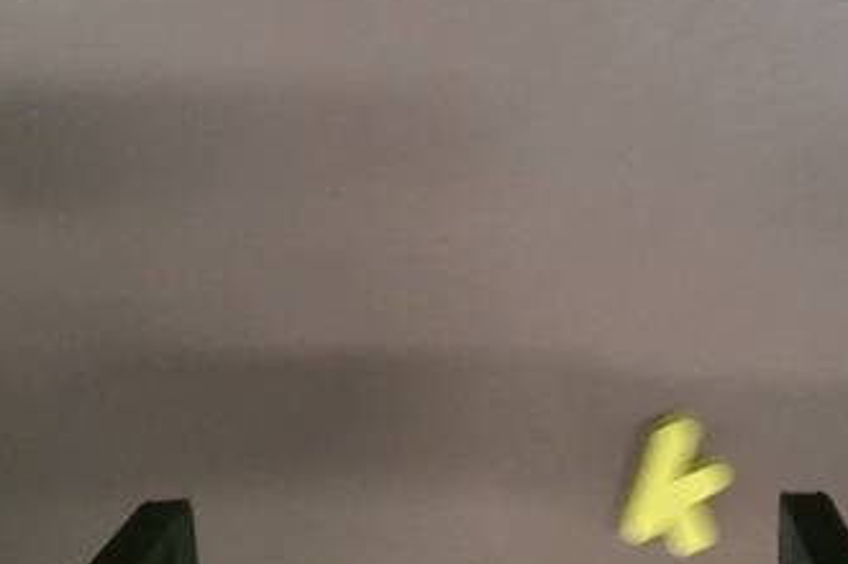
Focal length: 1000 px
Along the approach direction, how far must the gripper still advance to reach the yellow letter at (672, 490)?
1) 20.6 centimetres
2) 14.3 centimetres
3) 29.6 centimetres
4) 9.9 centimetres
4
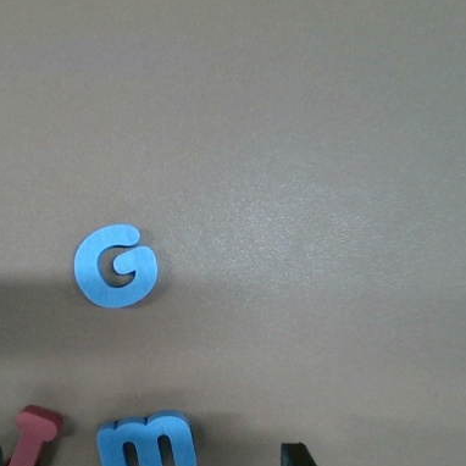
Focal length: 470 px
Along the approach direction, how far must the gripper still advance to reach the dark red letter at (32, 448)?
1.8 centimetres
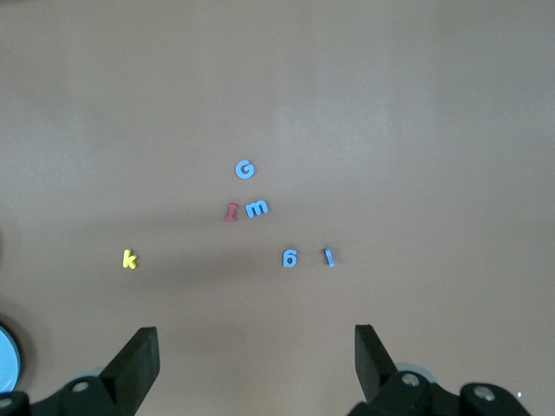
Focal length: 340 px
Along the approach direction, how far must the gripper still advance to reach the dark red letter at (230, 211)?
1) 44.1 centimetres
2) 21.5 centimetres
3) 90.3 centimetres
1
